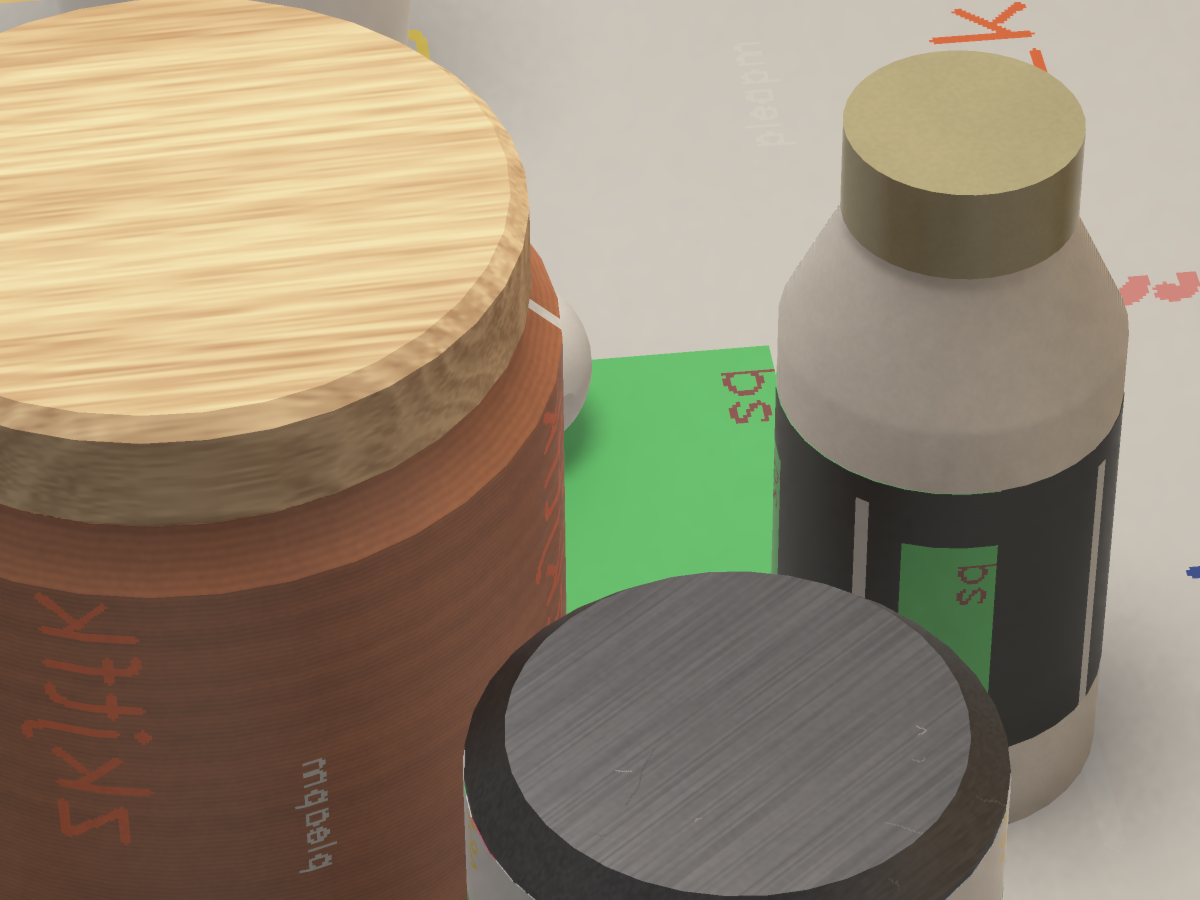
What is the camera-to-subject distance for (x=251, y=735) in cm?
49.4

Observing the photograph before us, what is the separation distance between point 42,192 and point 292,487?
0.154 feet

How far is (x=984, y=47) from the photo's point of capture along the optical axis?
2.504 feet

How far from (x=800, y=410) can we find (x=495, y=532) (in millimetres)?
102

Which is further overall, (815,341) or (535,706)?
(815,341)

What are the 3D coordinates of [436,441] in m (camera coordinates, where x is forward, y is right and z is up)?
(0.490, -0.017, 0.001)

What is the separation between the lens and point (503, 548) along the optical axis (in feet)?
1.645

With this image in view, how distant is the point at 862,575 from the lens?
1.967 feet

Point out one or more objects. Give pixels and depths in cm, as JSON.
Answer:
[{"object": "bottle", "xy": [962, 392], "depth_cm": 57.8}]

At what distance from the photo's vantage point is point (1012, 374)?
579 millimetres

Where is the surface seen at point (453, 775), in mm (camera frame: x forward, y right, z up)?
(513, -16, -36)

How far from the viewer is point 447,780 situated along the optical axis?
513mm

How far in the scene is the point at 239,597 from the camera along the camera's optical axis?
48.1 centimetres

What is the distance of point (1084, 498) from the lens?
59.7 cm

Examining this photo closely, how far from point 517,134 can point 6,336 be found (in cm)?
27.3

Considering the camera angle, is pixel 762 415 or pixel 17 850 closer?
pixel 17 850

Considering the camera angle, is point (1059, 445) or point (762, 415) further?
point (762, 415)

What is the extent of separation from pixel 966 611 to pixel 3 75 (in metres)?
0.154
